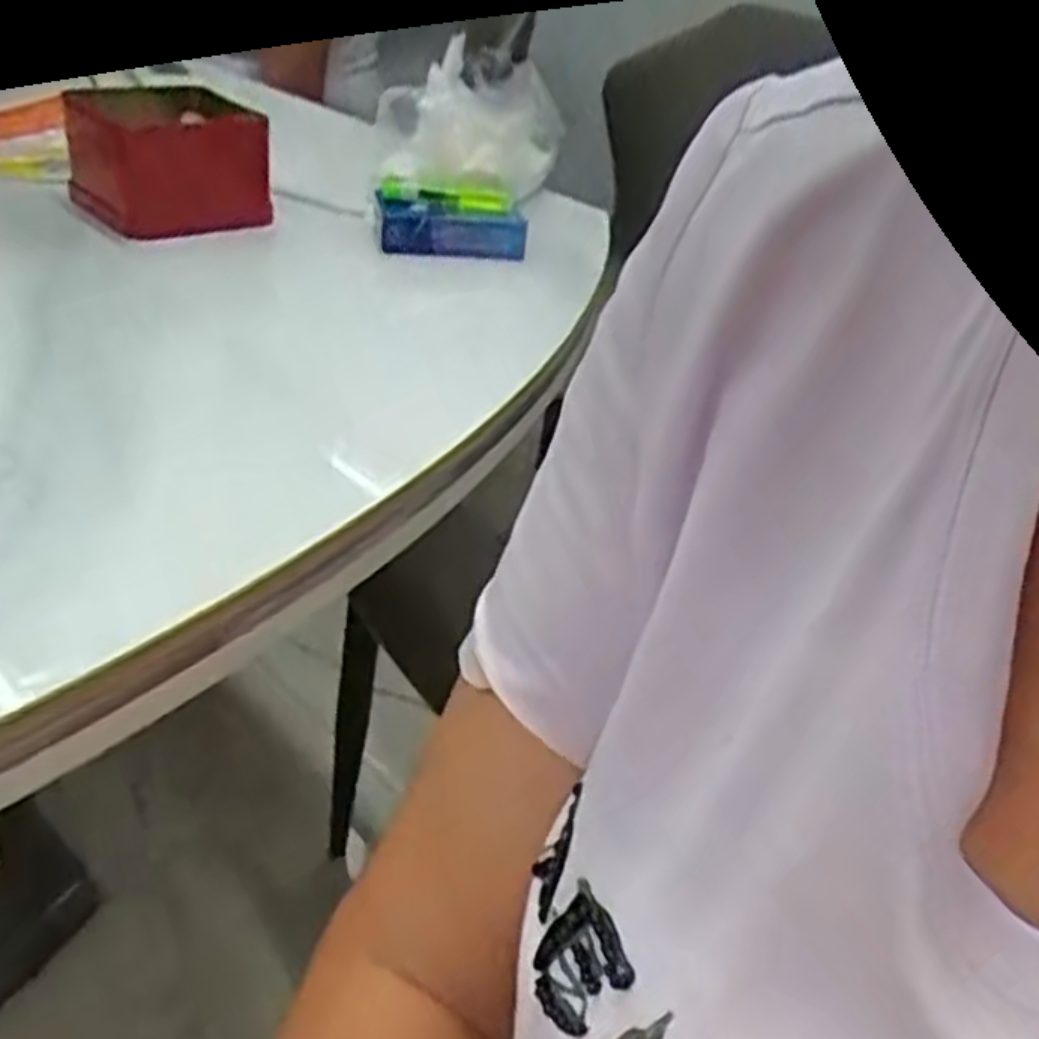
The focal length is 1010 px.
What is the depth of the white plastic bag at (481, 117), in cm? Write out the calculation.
Edges: (375, 122), (562, 122)
Physical span ~ 12.9 cm
Apparent span = 562 - 375 = 187 px
Depth = focal length * physical span / apparent span = 1010 * 12.9 / 187 = 69.7 cm
